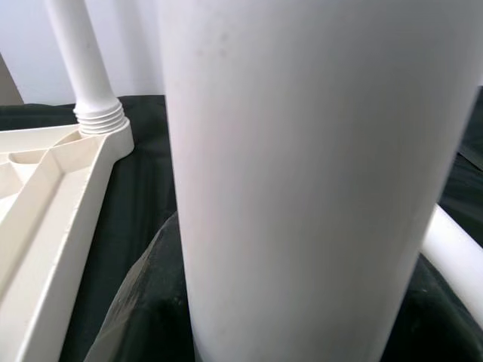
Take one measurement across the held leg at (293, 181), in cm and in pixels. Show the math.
Physical span ≈ 5.0 cm
Edges: (175, 181), (445, 181)
Span in the image = 445 - 175 = 270 px
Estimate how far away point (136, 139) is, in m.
0.350
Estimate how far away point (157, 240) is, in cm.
7.0
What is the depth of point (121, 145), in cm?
31.7
